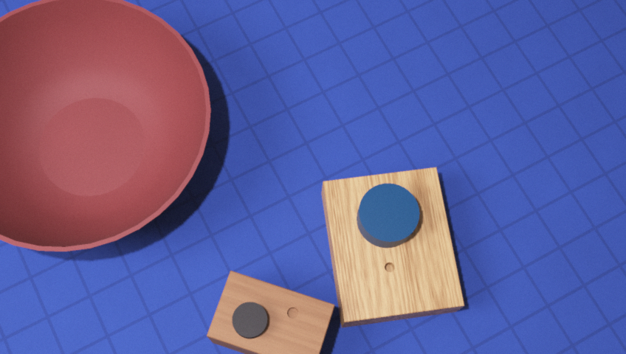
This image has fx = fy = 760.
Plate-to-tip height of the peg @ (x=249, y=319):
0.8 cm
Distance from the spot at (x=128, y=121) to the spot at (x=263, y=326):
19.4 cm
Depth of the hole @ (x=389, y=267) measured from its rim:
0.7 cm
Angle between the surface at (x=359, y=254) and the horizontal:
0°
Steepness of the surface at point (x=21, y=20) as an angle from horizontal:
71°
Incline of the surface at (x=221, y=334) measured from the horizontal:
0°
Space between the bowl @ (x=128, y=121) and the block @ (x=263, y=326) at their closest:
5.8 cm
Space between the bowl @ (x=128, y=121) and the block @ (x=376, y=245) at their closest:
8.6 cm
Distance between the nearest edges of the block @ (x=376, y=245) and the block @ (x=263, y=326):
0.5 cm
